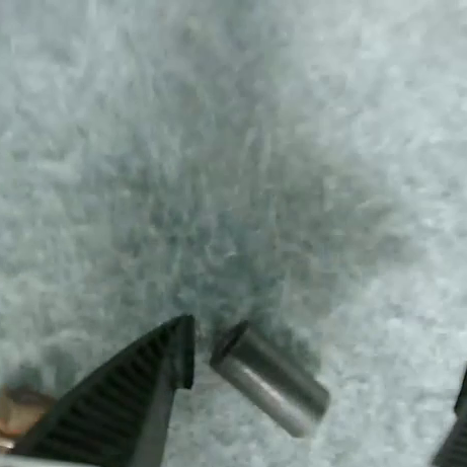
Operator: Work out the camera-relative left/right, up/down and forward/back move that takes the sleeve at (268,378) to the spot where the bolt at (14,413) is.
Robot: left by 6.5cm, then down by 0.4cm, then back by 1.5cm
Operator: I'm curious, is the sleeve at (268,378) wider than 4cm? Answer yes or no.
Robot: no
